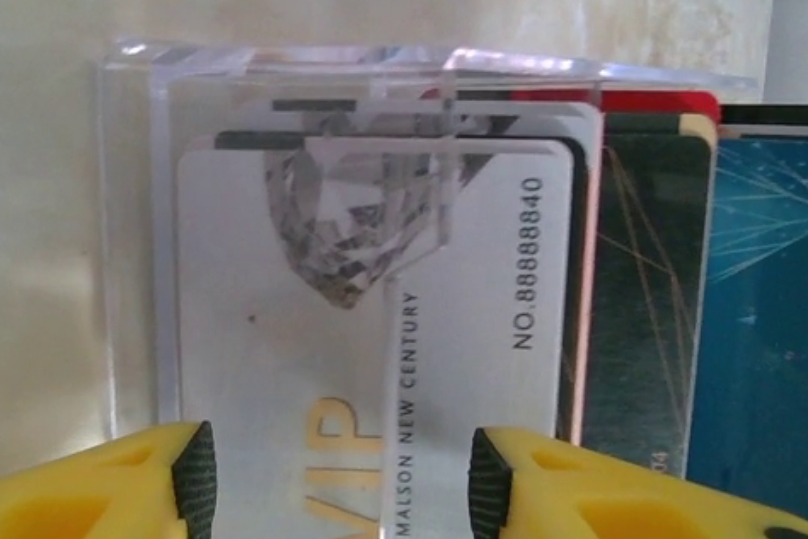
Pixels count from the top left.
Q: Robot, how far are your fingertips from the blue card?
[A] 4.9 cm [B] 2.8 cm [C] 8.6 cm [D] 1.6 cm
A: C
